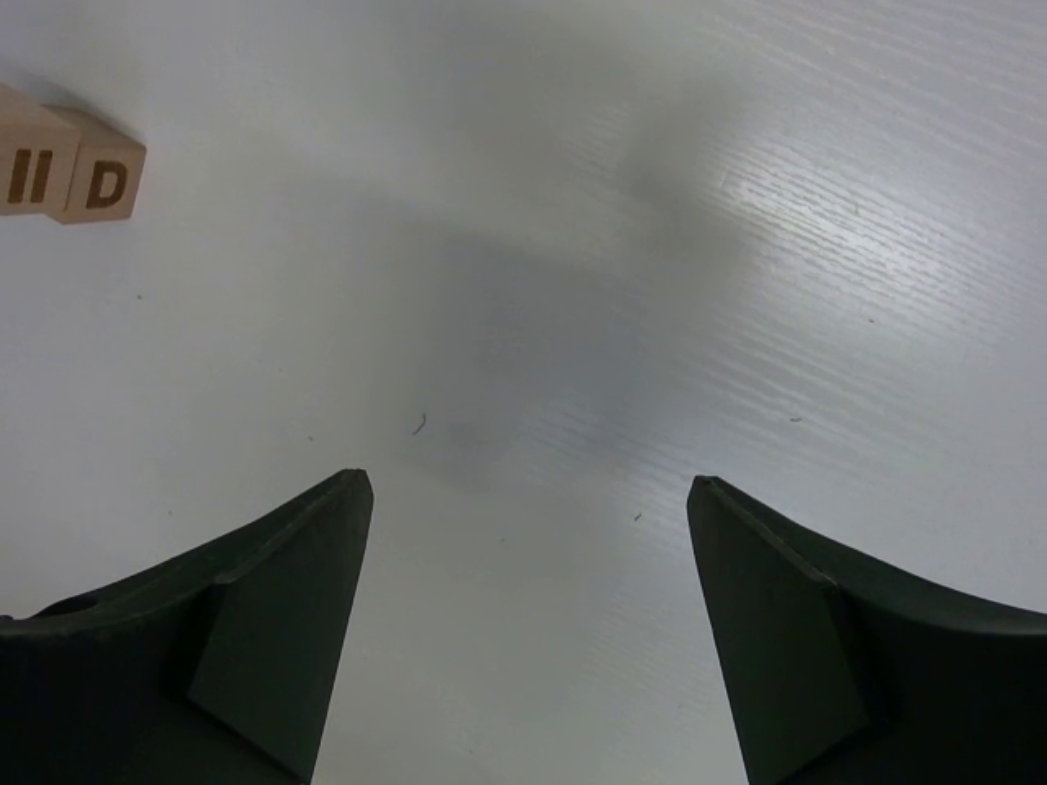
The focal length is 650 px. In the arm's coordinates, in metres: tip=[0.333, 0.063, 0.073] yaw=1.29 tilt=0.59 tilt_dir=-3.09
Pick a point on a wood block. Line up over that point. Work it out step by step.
Wood block: at (110, 159)
Spot straight below the gripper: (577, 386)
Gap right in the image ≈ -0.165 m
Gap up in the image ≈ 0.079 m
Image right, in the arm's axes = (cos(yaw), sin(yaw)) = (cos(1.29), sin(1.29)) = (0.277, 0.961)
Image up, in the arm's axes = (-sin(yaw), cos(yaw)) = (-0.961, 0.277)
Move = gap right · image right + gap up · image up = -0.165 · (0.277, 0.961) + 0.079 · (-0.961, 0.277) = (-0.122, -0.137) m
Target = tip + move = (0.333, 0.063) + (-0.122, -0.137) = (0.211, -0.074) m
Distance to move = √((-0.122)² + (-0.137)²) = 0.183 m
Lined up already (within 0.02 m)? 0.183 ≥ 0.02, so no
